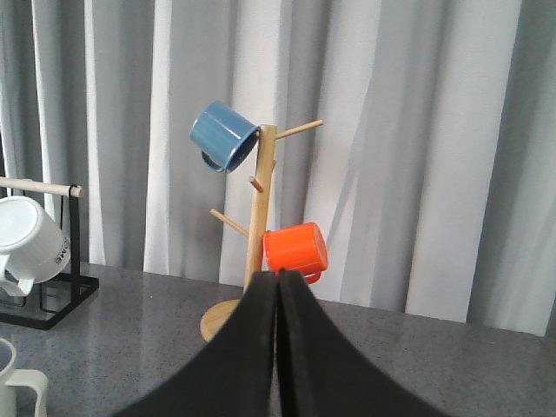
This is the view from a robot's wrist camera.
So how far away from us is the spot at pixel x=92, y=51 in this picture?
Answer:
About 67.8 centimeters
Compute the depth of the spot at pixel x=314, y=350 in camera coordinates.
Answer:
About 7.5 centimeters
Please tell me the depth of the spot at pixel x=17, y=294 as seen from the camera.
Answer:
About 53.6 centimeters
